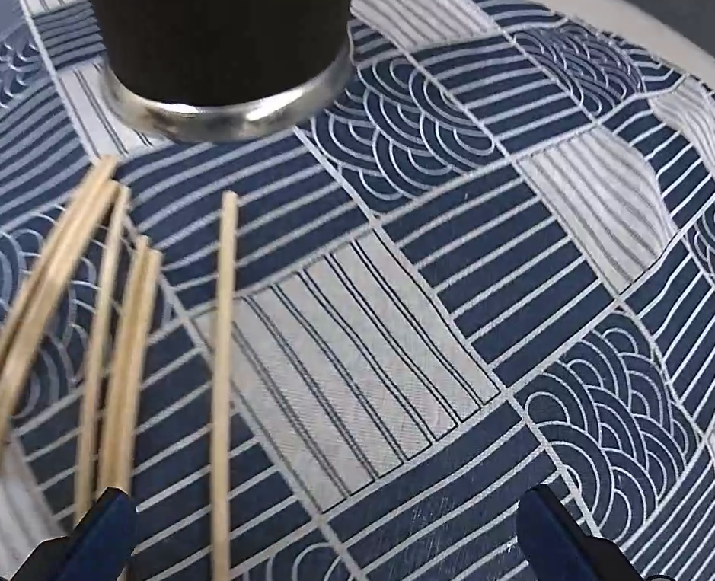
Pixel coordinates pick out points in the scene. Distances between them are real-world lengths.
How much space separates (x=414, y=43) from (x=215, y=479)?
213 millimetres

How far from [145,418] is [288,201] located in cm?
8.9

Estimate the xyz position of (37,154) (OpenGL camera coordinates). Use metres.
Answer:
(-0.131, 0.063, -0.158)

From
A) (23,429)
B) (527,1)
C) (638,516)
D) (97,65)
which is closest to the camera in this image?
(23,429)

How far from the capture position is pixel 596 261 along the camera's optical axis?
179 mm

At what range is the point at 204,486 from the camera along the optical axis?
125 mm

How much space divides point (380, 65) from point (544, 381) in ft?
0.50

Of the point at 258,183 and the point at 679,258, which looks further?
the point at 679,258

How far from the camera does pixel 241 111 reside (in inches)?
6.65

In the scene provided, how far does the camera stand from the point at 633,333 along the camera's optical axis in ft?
0.56

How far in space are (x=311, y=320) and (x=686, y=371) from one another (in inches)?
6.46

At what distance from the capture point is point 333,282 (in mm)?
156

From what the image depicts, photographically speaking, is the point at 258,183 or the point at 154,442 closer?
the point at 154,442

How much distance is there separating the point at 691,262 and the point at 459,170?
13.0cm

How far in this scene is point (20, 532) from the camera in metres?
0.11

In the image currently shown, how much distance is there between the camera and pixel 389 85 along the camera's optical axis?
0.645 feet

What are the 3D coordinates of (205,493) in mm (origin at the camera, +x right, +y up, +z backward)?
(-45, -60, -124)

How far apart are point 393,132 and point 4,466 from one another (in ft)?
0.63

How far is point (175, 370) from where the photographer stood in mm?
136

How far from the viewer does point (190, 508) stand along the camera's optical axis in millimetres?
122

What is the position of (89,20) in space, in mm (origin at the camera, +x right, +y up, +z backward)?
(-138, 154, -194)

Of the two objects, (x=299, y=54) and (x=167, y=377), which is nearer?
(x=167, y=377)

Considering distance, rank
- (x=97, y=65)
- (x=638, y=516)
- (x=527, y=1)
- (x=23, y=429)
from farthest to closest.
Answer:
(x=527, y=1)
(x=97, y=65)
(x=638, y=516)
(x=23, y=429)
